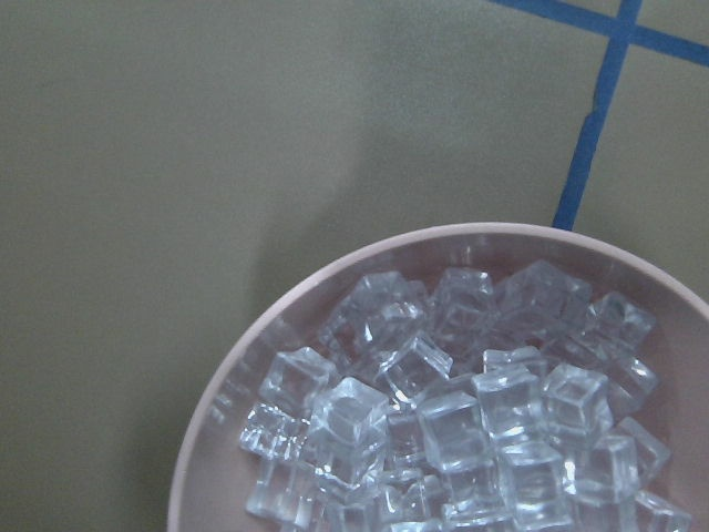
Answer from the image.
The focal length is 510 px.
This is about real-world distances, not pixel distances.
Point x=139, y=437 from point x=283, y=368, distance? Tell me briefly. About 11.3 centimetres.
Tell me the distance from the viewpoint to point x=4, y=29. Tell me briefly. Point x=4, y=29 sits about 26.1 centimetres away.
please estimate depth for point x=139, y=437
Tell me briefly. It's 26.0 centimetres away.
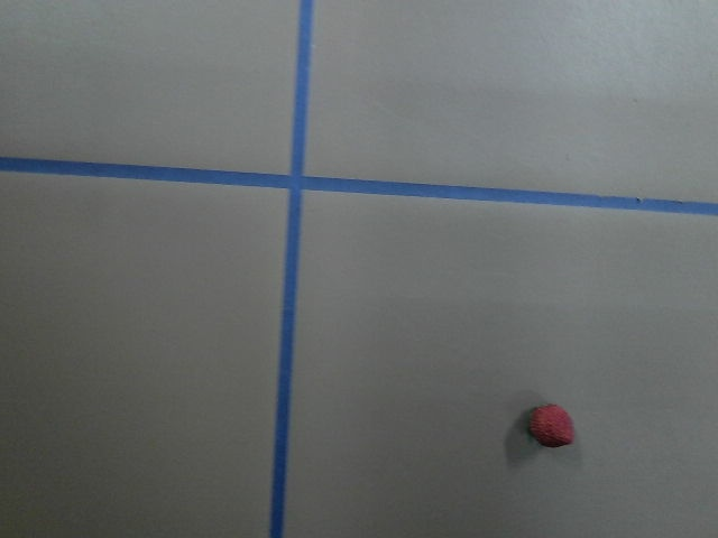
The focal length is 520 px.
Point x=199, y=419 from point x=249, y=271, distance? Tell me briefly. About 11.3 centimetres.
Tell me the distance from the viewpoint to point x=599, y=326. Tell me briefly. Point x=599, y=326 sits about 40.3 centimetres away.
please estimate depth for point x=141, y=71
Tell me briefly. It's 37.2 centimetres away.
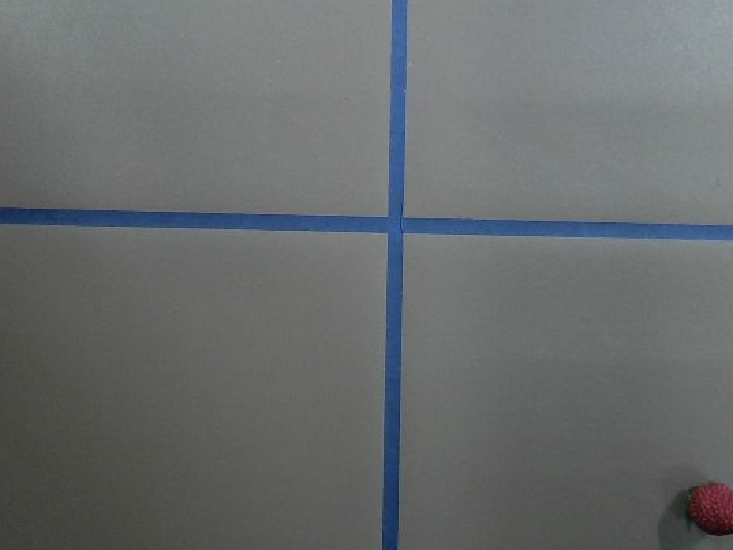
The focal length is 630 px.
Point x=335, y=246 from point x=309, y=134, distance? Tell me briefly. About 7.1 centimetres.
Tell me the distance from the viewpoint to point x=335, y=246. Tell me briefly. Point x=335, y=246 sits about 39.5 centimetres away.
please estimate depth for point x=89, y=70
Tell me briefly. It's 39.8 centimetres away.
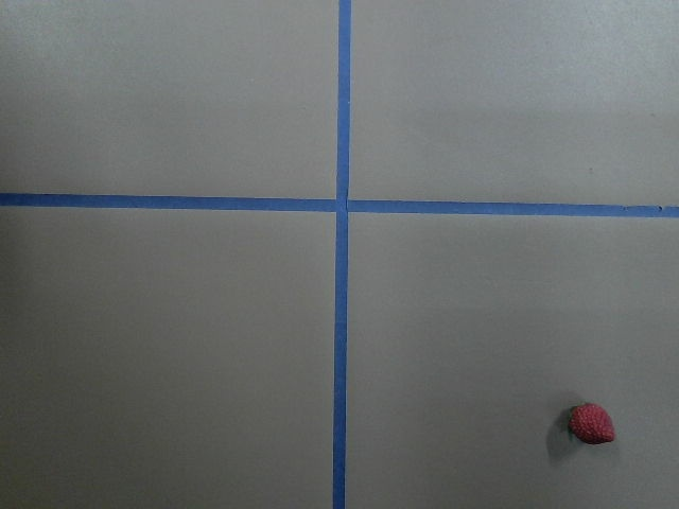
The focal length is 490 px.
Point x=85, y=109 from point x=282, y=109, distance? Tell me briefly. About 15.6 centimetres.
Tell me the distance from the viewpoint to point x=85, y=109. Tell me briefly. Point x=85, y=109 sits about 39.0 centimetres away.
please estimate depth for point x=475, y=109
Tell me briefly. It's 40.3 centimetres away.
